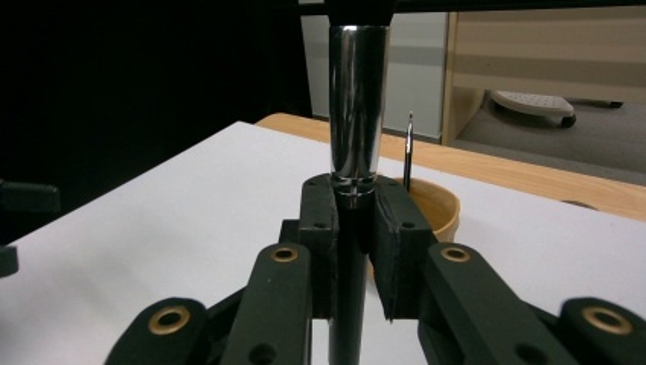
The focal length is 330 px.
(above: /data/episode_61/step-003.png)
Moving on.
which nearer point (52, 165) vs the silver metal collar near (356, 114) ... The silver metal collar near (356, 114).
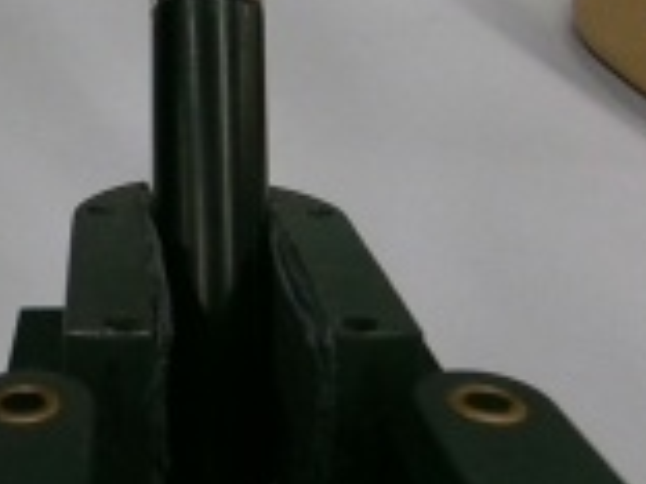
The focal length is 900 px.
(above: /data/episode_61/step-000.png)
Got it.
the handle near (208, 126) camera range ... 3.2 inches.
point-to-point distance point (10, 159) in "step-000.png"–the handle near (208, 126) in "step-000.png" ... 5.8 inches.
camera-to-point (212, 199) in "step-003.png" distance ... 17.4 inches.
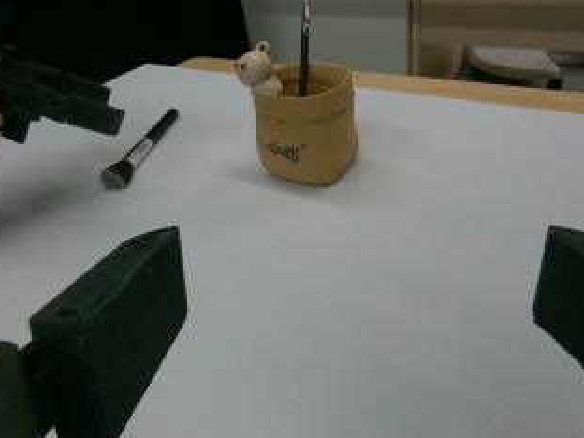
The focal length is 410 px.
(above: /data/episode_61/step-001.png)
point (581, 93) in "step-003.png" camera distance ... 46.6 inches.
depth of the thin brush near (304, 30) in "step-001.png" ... 13.1 inches.
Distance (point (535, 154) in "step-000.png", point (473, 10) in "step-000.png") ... 2.4 inches.
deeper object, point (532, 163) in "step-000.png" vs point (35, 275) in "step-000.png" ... Point (532, 163) in "step-000.png".
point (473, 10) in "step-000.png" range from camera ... 11.4 inches.
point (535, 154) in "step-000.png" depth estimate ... 10.0 inches.
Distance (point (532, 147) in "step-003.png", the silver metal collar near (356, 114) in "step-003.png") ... 69.3 inches.
